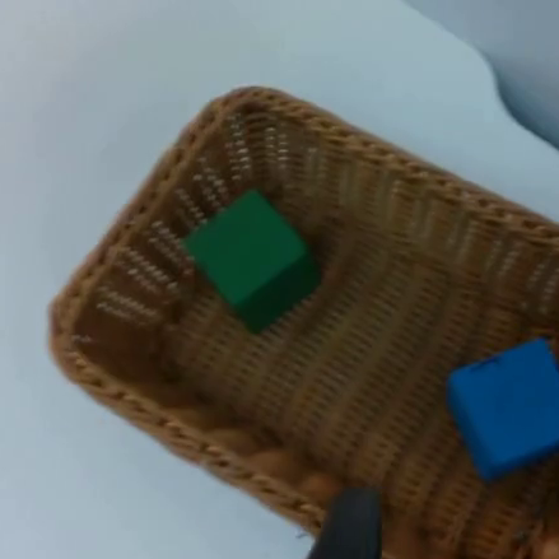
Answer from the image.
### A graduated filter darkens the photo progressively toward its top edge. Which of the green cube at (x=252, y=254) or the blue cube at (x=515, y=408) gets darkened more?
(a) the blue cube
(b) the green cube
b

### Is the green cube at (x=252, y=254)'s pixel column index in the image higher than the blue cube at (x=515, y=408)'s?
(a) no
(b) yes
a

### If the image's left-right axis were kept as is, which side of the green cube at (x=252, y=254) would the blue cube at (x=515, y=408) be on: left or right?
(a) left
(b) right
b

